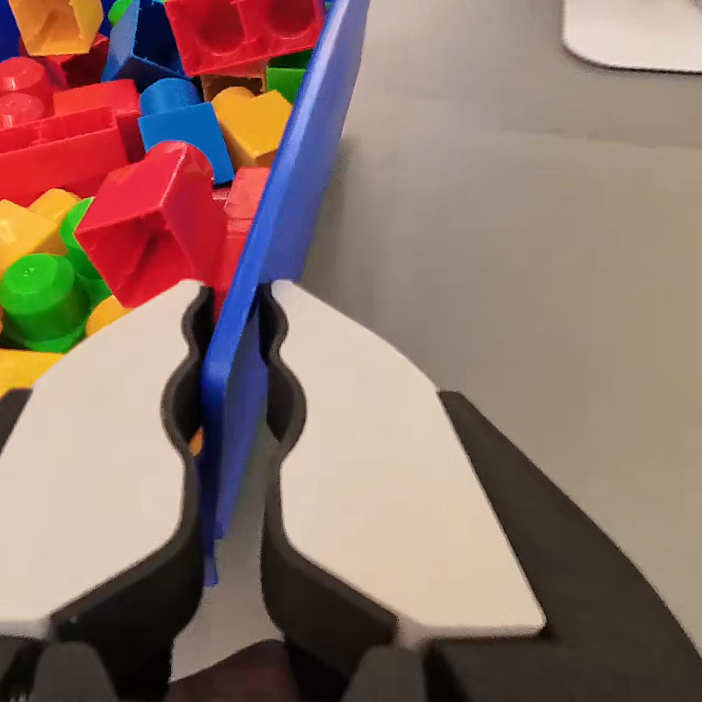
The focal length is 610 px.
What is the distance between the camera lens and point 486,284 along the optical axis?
27.6 centimetres

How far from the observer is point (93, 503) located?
0.233ft

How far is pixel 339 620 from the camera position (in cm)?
7.0

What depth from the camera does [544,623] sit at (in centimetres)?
6.9

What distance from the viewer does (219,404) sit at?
0.382 ft

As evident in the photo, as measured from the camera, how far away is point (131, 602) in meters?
0.065

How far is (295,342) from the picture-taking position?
0.345 feet

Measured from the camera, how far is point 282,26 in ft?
0.833
